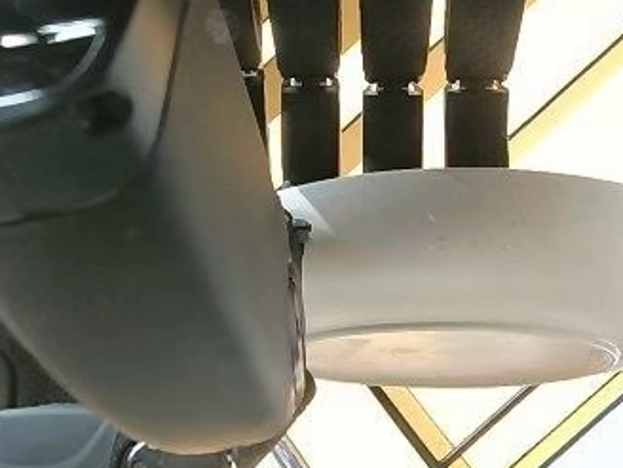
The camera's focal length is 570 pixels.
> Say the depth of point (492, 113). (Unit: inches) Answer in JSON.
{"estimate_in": 5.2}
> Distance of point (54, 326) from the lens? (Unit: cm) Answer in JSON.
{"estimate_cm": 7.0}
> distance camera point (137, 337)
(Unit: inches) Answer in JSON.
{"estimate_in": 2.9}
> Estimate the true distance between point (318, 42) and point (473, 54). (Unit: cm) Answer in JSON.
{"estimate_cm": 3.6}
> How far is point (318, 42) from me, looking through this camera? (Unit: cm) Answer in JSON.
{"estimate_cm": 12.9}
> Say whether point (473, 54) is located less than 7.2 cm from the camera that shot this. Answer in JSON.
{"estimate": false}
